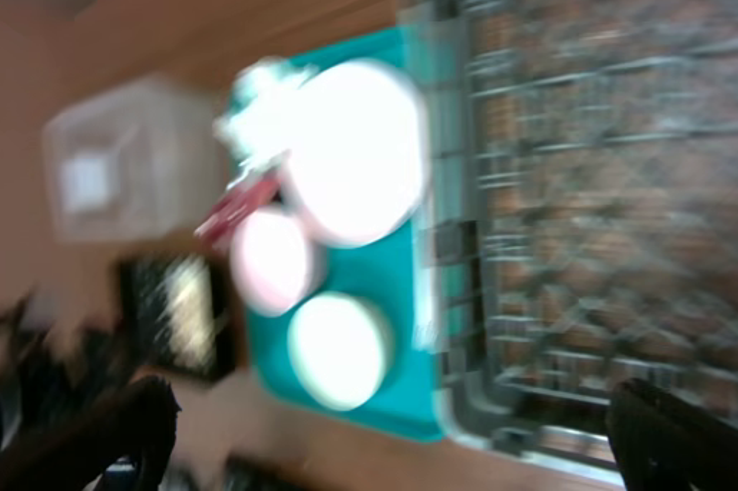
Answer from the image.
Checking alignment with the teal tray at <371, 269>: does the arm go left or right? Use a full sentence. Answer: The teal tray at <371, 269> lies to the gripper's left.
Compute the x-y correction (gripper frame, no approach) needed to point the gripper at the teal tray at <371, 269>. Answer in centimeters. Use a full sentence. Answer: Aligning the claw with the teal tray at <371, 269> in the gripper's frame takes 2.4cm to the left and 17.4cm down.
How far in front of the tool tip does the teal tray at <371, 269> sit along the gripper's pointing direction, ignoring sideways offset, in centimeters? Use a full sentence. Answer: To be level with the teal tray at <371, 269>, the gripper must still advance 36.6cm.
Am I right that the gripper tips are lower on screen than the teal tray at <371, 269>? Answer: Yes.
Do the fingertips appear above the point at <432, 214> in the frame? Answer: No.
